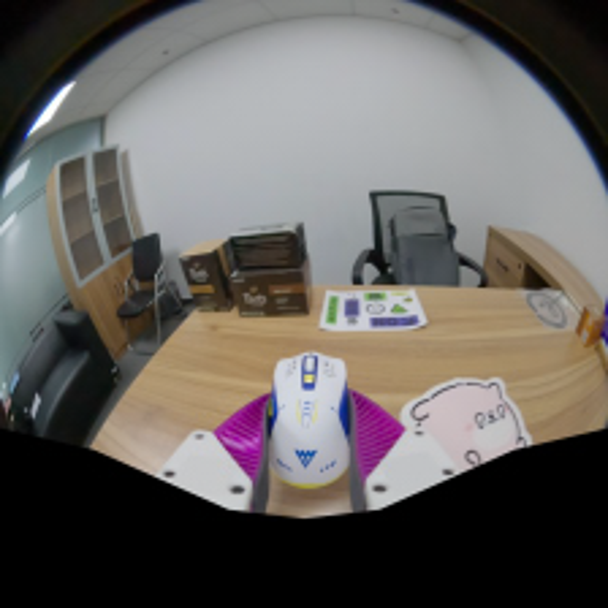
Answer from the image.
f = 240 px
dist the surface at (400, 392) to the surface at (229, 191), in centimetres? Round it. 179 centimetres
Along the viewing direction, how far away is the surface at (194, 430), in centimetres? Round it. 27 centimetres
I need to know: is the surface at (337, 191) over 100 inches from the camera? no
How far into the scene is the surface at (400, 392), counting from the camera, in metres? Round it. 0.29 metres
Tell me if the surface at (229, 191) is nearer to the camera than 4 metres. yes
